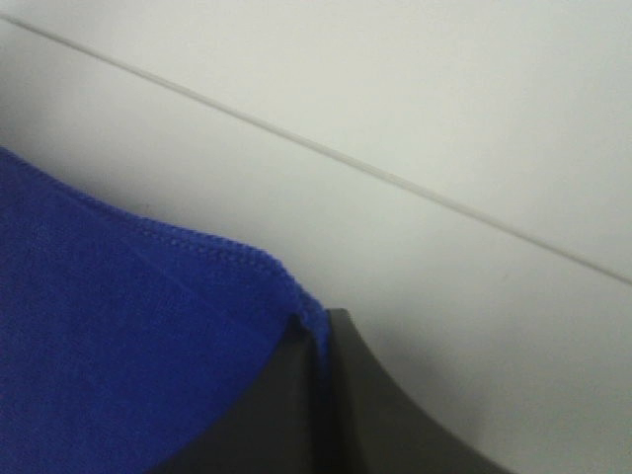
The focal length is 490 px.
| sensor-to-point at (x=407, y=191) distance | 238 millimetres |
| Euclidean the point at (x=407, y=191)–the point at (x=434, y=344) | 72 millimetres |
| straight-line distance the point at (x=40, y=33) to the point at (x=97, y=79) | 59 millimetres |
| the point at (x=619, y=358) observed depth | 203 millimetres |
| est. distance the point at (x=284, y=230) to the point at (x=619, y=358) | 151 millimetres |
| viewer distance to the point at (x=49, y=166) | 265 millimetres |
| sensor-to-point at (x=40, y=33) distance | 306 millimetres |
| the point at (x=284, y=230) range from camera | 237 millimetres |
